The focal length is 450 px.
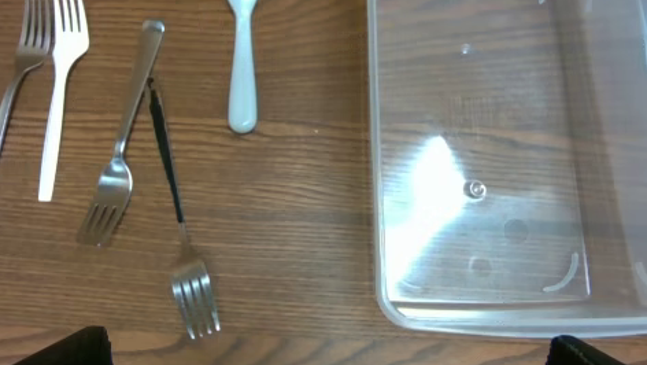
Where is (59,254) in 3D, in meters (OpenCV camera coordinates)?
(-0.188, 0.052, 0.318)

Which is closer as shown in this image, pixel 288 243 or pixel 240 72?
pixel 288 243

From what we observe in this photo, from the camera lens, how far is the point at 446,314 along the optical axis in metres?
0.308

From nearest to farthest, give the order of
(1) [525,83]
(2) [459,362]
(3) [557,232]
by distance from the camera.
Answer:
1. (2) [459,362]
2. (3) [557,232]
3. (1) [525,83]

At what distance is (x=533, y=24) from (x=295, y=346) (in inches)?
12.90

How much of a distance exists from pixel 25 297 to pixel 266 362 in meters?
0.175

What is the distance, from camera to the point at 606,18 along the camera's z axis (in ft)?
1.254

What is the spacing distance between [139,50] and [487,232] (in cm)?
30.9

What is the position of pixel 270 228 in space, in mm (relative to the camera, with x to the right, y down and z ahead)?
(-38, 34, 327)

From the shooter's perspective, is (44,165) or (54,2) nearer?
(44,165)

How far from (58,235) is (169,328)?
0.350ft

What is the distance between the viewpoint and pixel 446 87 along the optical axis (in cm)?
36.1

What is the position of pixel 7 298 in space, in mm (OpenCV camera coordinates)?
(-220, 81, 309)

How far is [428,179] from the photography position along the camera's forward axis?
340 mm

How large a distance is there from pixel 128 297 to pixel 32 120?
0.519 feet

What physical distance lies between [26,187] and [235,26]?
0.661 ft

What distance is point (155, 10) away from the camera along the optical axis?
37.3 centimetres

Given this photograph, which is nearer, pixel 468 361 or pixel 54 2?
pixel 468 361

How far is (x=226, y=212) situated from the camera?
329 millimetres

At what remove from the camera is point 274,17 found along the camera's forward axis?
0.374 meters

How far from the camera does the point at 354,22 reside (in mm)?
375

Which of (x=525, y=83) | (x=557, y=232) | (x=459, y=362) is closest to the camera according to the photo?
(x=459, y=362)

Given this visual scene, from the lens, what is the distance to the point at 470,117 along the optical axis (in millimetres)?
355
